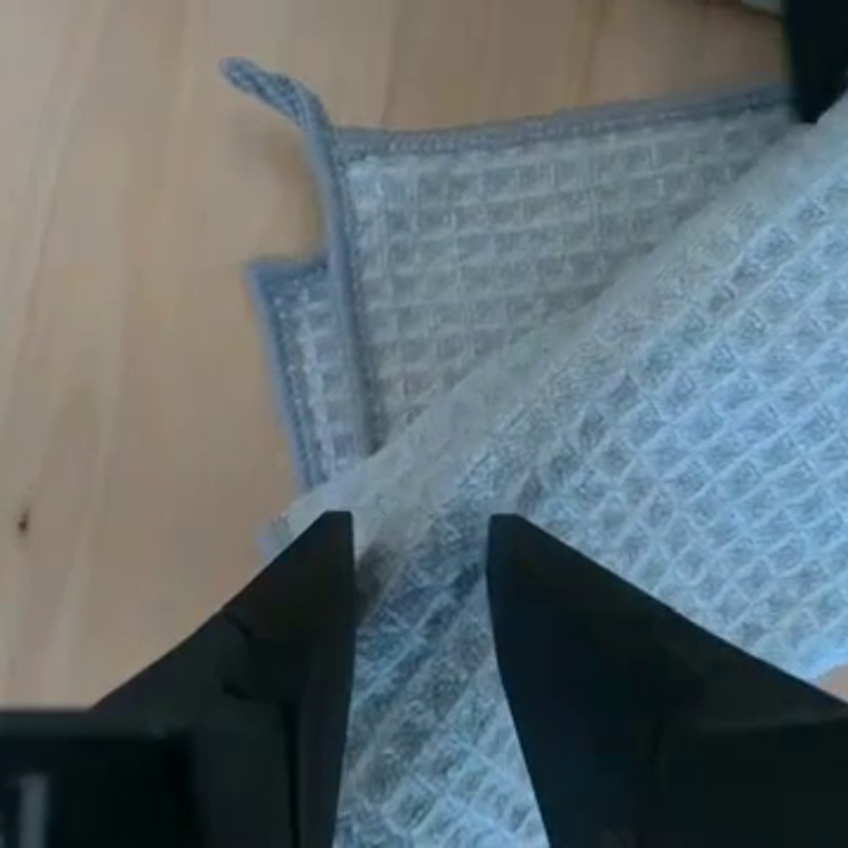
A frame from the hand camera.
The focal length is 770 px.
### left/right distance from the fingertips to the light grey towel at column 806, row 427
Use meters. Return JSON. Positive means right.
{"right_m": 0.066}

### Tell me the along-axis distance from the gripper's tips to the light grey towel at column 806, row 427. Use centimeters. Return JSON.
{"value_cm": 2.8}

